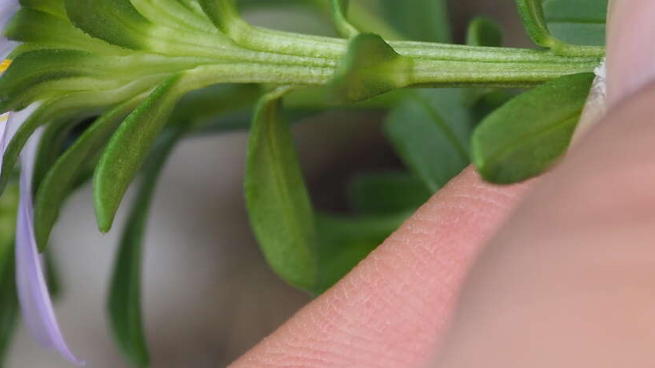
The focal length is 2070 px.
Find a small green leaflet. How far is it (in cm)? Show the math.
Position in the image: (135, 264)
Edge pixels: (123, 357), (158, 141)
Span in pixels = sqrt((158 - 123)^2 + (357 - 141)^2) = 219 px
True span: about 1.3 cm
Depth = focal length * true span / span in pixels = 2070 * 1.3 / 219 = 12.3 cm
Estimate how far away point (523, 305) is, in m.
0.091
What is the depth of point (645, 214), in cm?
9.1
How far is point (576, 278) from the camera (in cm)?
9.1
